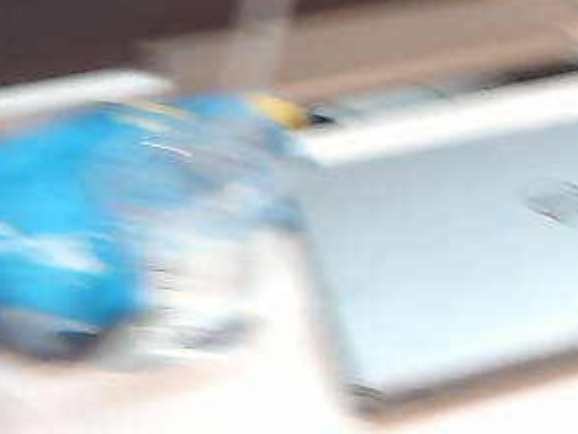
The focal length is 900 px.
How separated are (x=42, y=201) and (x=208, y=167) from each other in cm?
10.7

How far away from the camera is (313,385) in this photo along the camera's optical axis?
466mm

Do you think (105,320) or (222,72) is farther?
(222,72)

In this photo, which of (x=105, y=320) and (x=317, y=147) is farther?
(x=317, y=147)

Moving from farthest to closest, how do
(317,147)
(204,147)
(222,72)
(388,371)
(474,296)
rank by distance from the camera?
1. (222,72)
2. (317,147)
3. (204,147)
4. (474,296)
5. (388,371)

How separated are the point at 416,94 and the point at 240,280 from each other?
0.990 ft

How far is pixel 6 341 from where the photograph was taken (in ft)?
1.671

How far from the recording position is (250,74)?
0.746 metres

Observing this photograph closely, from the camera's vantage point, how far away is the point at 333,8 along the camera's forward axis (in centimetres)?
77.5

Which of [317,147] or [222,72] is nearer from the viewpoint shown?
[317,147]

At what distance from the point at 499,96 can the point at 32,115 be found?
38.2 cm

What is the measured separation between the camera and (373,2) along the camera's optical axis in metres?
0.778

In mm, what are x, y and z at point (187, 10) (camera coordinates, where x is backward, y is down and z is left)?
(-752, -171, 84)

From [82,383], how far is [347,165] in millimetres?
230

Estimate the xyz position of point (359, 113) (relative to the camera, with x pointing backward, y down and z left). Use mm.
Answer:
(-732, -85, -58)

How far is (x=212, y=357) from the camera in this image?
0.490m

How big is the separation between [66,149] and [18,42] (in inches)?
5.53

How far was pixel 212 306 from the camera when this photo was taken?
49.7 centimetres

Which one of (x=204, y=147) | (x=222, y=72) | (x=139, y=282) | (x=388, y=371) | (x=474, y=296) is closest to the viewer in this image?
(x=388, y=371)

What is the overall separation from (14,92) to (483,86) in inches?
15.33

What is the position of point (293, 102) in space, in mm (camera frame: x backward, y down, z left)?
(-764, -98, -4)

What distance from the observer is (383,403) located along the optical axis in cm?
43.1

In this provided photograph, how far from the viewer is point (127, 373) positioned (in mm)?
491
